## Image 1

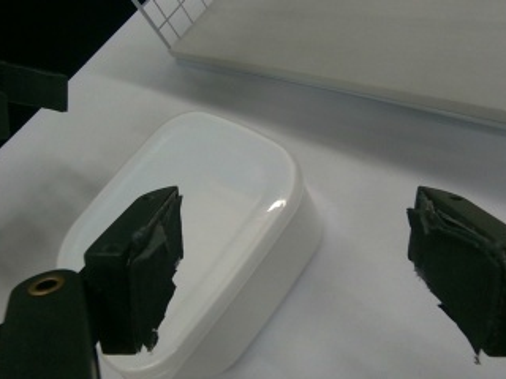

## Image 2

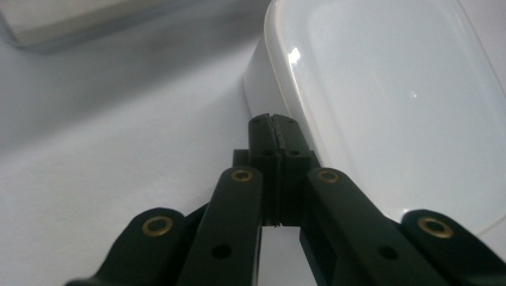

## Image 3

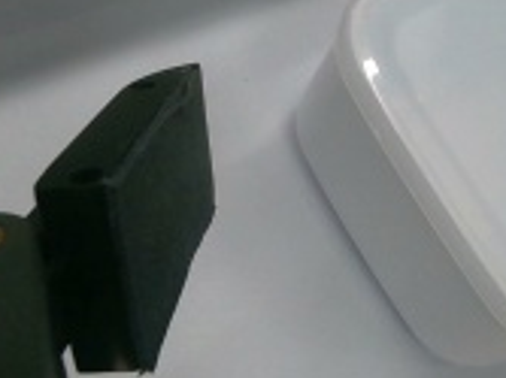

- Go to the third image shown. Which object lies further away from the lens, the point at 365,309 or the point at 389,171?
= point at 365,309
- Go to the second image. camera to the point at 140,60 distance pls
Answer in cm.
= 14.3
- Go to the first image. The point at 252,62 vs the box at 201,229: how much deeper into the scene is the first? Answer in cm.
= 13.2
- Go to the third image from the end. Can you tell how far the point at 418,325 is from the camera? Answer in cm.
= 16.0
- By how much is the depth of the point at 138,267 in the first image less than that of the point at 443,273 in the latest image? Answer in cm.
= 11.3
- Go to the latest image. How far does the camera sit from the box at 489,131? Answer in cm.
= 18.3
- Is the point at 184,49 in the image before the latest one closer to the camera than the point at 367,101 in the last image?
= Yep.
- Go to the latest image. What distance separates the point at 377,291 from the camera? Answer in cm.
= 22.5
